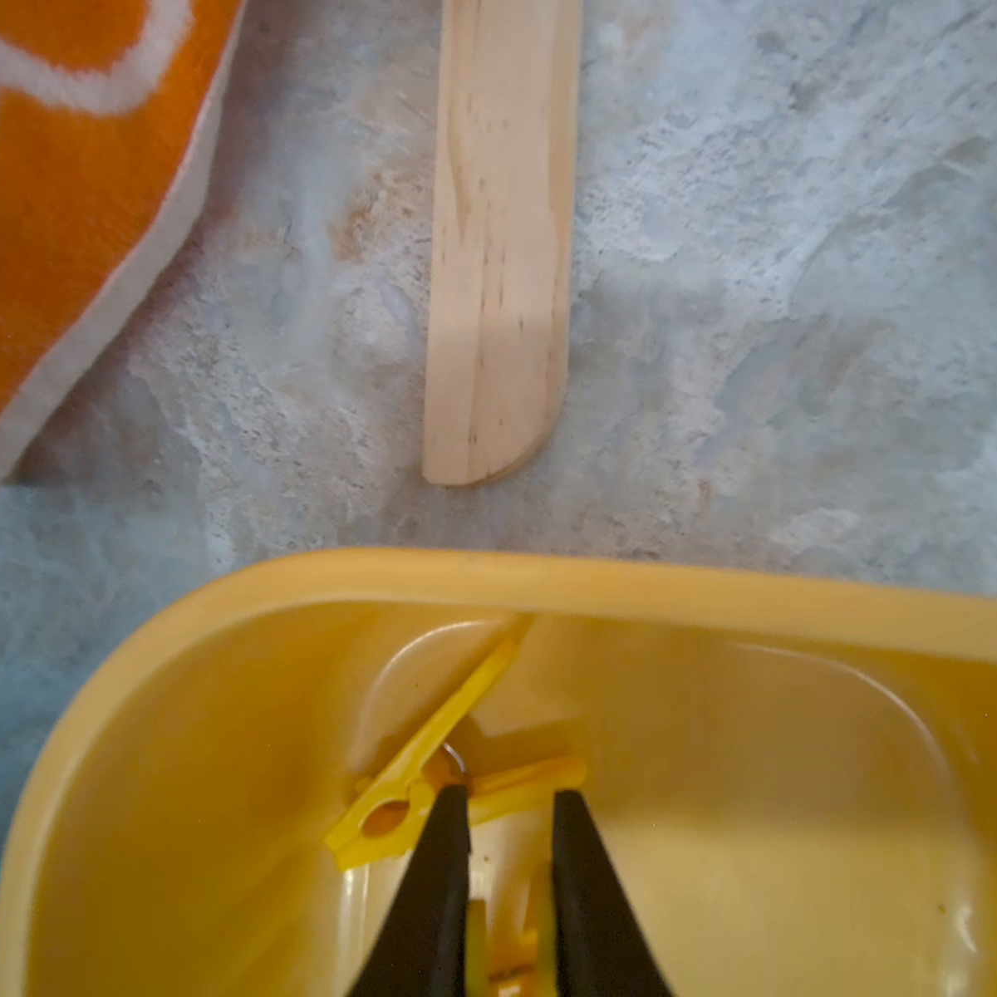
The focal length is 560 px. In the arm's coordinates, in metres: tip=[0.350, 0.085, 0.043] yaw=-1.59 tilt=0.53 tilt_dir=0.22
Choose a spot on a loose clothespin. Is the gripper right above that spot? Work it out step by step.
Loose clothespin: pixel (424, 758)
Where the gripper would land: (548, 760)
Offset right in the image ≈ -0.026 m
Offset up in the image ≈ 0.002 m
Image right, in the arm's axes = (cos(yaw), sin(yaw)) = (cos(-1.59), sin(-1.59)) = (-0.019, -1.000)
Image up, in the arm's axes = (-sin(yaw), cos(yaw)) = (1.000, -0.019)
Move = offset right × image right + offset up × image up = -0.026 × (-0.019, -1.000) + 0.002 × (1.000, -0.019) = (0.002, 0.026) m
New position = tip + move = (0.350, 0.085) + (0.002, 0.026) = (0.352, 0.111) m
Length of the move = √(0.002² + 0.026²) = 0.026 m
Lined up (within 0.02 m)? 0.026 ≥ 0.02, so no
